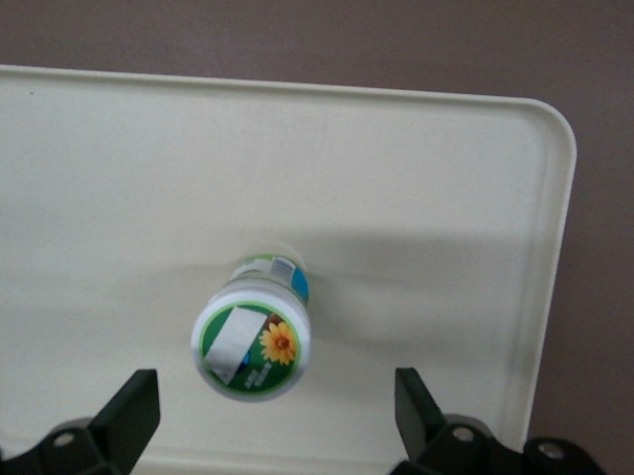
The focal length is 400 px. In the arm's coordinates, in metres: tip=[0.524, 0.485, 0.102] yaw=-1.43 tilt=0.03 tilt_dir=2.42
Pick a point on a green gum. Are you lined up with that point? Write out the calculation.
Green gum: at (252, 339)
Going straight down, the gripper lands at: (284, 342)
Gap right in the image ~ -0.015 m
Gap up in the image ~ 0.001 m
Image right, in the arm's axes = (cos(yaw), sin(yaw)) = (cos(-1.43), sin(-1.43)) = (0.140, -0.990)
Image up, in the arm's axes = (-sin(yaw), cos(yaw)) = (0.990, 0.140)
Move = gap right * image right + gap up * image up = -0.015 * (0.140, -0.990) + 0.001 * (0.990, 0.140) = (-0.001, 0.015) m
Target = tip + move = (0.524, 0.485) + (-0.001, 0.015) = (0.523, 0.500) m
Length of the move = sqrt((-0.001)**2 + 0.015**2) = 0.015 m
Lined up (within 0.02 m)? 0.015 < 0.02, so yes
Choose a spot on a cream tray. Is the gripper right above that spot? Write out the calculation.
Cream tray: at (90, 170)
Going straight down, the gripper lands at: (284, 342)
Gap right in the image ~ -0.127 m
Gap up in the image ~ 0.080 m
Image right, in the arm's axes = (cos(yaw), sin(yaw)) = (cos(-1.43), sin(-1.43)) = (0.140, -0.990)
Image up, in the arm's axes = (-sin(yaw), cos(yaw)) = (0.990, 0.140)
Move = gap right * image right + gap up * image up = -0.127 * (0.140, -0.990) + 0.080 * (0.990, 0.140) = (0.061, 0.137) m
Target = tip + move = (0.524, 0.485) + (0.061, 0.137) = (0.585, 0.622) m
Length of the move = sqrt(0.061**2 + 0.137**2) = 0.150 m
Lined up (within 0.02 m)? 0.150 >= 0.02, so no
